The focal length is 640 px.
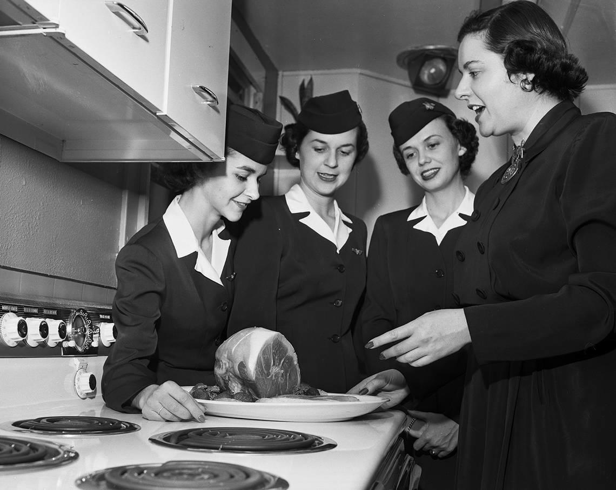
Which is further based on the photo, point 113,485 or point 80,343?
point 80,343

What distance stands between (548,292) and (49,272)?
112cm

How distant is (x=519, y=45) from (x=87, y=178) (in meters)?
1.13

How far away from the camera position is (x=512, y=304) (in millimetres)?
963

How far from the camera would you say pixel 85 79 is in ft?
3.50

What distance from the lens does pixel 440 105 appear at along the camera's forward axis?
2168 mm

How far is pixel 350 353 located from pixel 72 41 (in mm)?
1253

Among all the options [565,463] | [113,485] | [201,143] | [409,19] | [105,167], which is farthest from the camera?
[409,19]

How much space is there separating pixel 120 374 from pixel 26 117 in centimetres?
59

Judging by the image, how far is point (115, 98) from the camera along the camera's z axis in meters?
1.16

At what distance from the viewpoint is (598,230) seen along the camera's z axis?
0.92 metres

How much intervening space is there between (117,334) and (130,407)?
27 cm

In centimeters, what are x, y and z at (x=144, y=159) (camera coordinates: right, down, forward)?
(-40, -21, 156)

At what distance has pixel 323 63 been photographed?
10.1 ft

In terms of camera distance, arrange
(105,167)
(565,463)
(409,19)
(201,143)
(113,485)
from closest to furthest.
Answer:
(113,485) < (565,463) < (201,143) < (105,167) < (409,19)

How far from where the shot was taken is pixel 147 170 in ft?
6.52

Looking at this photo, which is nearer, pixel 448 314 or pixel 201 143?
pixel 448 314

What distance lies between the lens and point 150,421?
3.75ft

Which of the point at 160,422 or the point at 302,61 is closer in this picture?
the point at 160,422

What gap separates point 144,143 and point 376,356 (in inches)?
34.4

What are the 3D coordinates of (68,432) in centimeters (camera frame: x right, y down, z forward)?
(-36, 28, 94)

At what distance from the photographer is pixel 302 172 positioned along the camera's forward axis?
6.84 feet

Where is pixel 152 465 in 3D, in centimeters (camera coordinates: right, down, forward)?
(-17, 25, 71)
